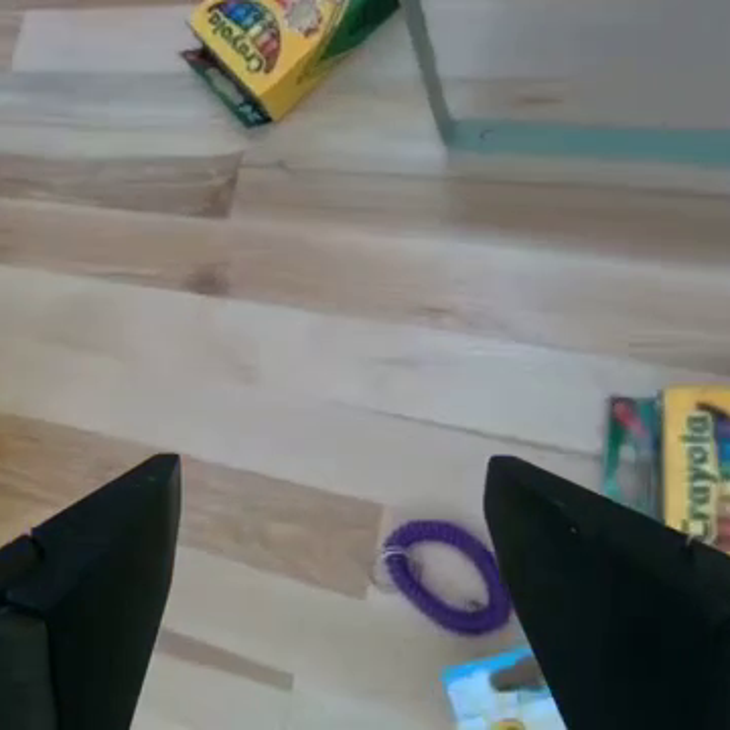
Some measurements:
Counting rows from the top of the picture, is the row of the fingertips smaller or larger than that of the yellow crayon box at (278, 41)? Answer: larger
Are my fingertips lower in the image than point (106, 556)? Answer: no
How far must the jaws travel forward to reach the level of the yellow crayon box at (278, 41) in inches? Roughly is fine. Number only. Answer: 11
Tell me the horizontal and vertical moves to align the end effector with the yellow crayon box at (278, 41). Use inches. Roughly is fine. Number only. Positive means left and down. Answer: [0, -4]
